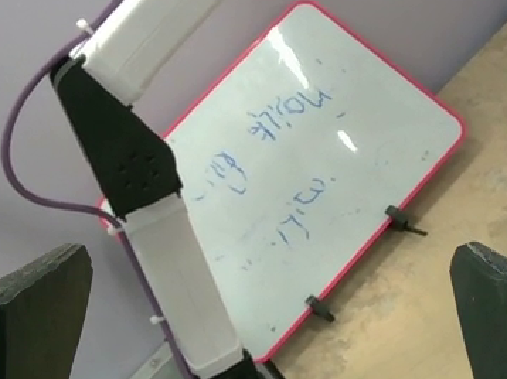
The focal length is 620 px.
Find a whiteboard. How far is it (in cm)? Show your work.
Position in the image: (312, 140)
Endpoints: (198, 99), (367, 246)
Size in pixels = √((367 − 198)² + (246 − 99)²) = 224 px
Actual size ≈ 29.4 cm
Depth = focal length × actual size / size in pixels = 620 × 29.4 / 224 = 81.4 cm
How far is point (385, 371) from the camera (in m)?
0.670
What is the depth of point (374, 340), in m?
0.709
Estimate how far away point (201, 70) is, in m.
0.835
